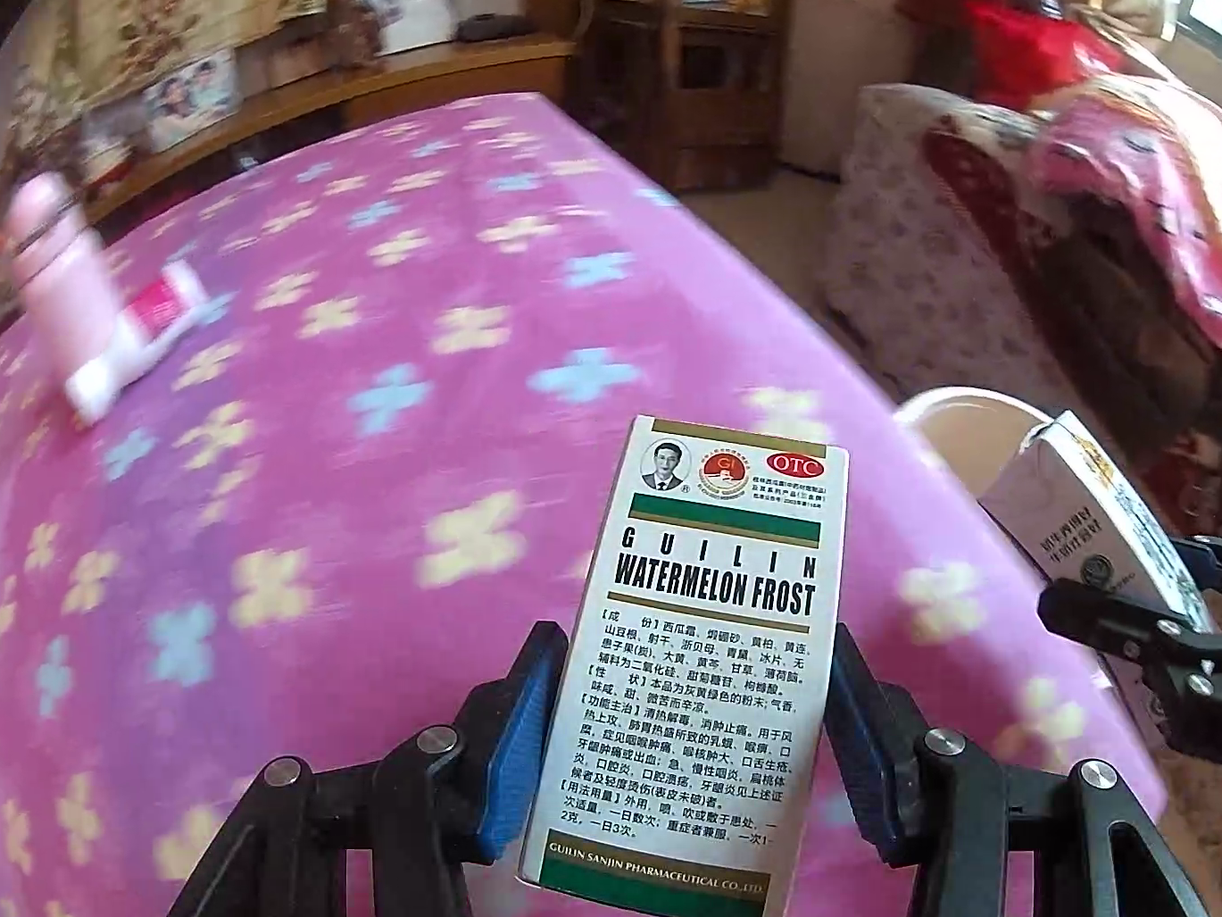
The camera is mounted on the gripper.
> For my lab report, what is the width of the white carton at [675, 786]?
Maybe 4.7 cm.
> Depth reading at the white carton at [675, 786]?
8.5 cm or so.
